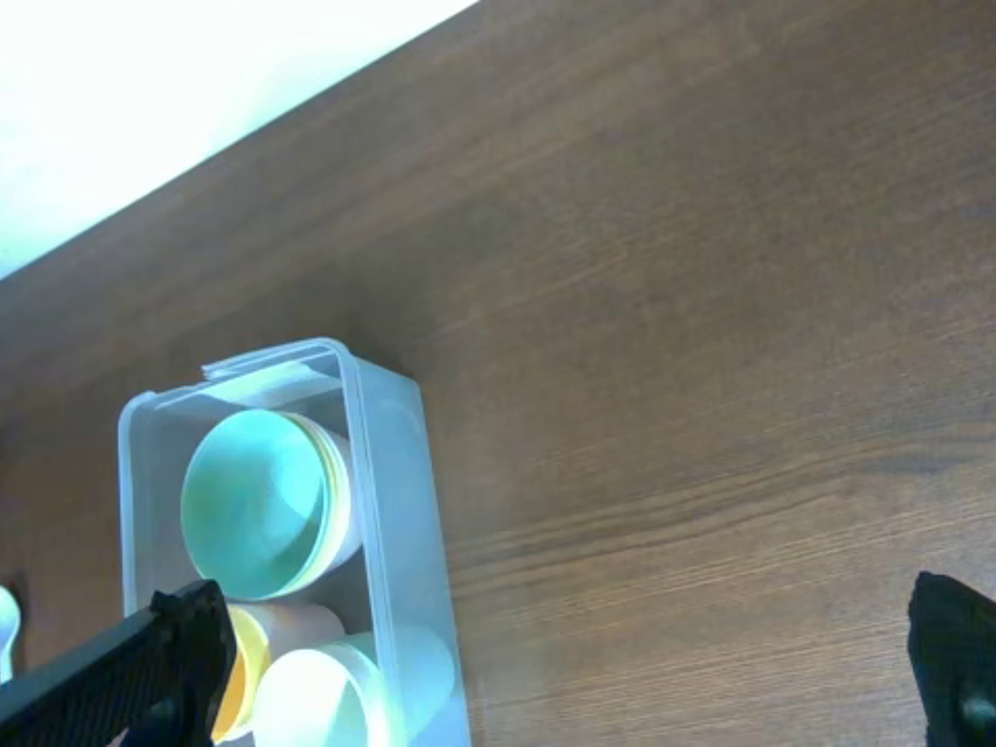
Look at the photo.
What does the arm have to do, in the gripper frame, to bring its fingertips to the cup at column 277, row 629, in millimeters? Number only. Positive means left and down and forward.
164, 230, 221
